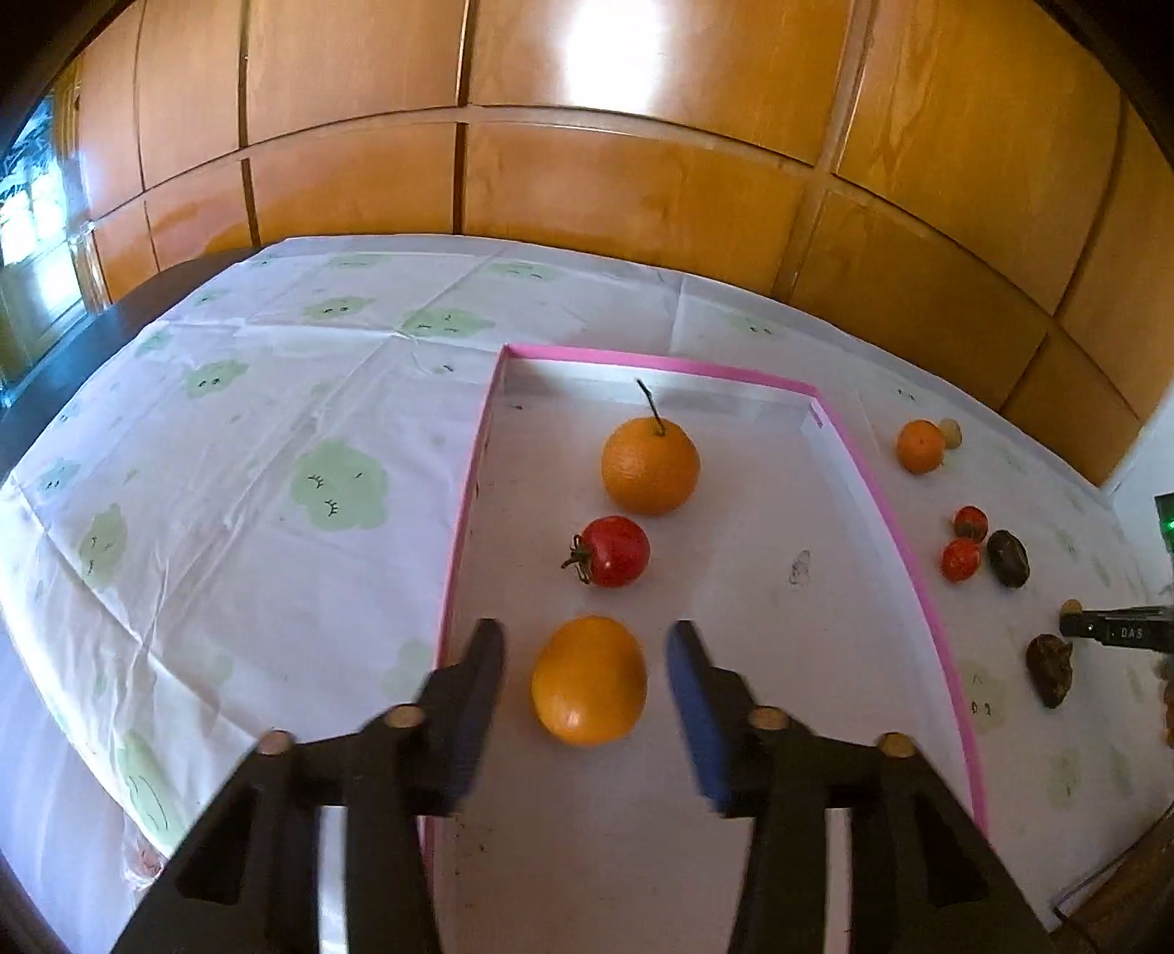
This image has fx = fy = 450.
Which word wrongly describes where the large orange at column 588, row 684 is relative to the small red fruit at column 968, row 518, right or left? Answer: Right.
If you numbered the large orange at column 588, row 684 and the small red fruit at column 968, row 518 from right to left, which would get number 1: the large orange at column 588, row 684 or the small red fruit at column 968, row 518? Answer: The small red fruit.
Suppose a laser rangefinder on the camera measures both. Which reflection returns sooner, the large orange at column 588, row 684 or the small red fruit at column 968, row 518? Answer: The large orange.
If the camera moved only as far as the large orange at column 588, row 684 is away, would it still fall short of the small red fruit at column 968, row 518? Answer: Yes.
If you index the photo as a matrix with rows counted from the top, does the large orange at column 588, row 684 sit in an earlier row than the small red fruit at column 968, row 518? Answer: No.
